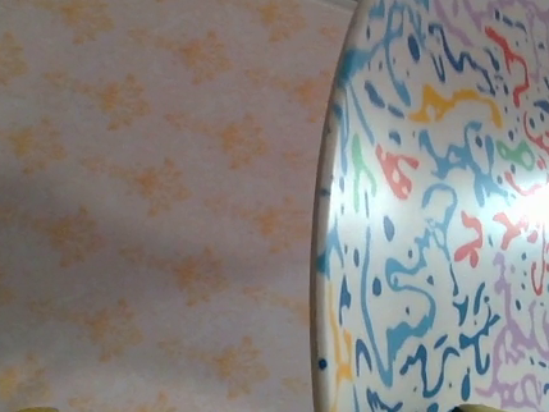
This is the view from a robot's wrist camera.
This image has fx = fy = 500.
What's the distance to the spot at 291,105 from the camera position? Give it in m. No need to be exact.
0.52 m

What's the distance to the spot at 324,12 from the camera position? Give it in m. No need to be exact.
0.55 m

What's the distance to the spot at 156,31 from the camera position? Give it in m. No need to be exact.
0.52 m

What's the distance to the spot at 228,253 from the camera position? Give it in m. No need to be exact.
0.48 m

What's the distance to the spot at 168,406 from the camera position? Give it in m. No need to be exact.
0.45 m

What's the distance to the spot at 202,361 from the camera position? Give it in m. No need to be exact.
0.46 m

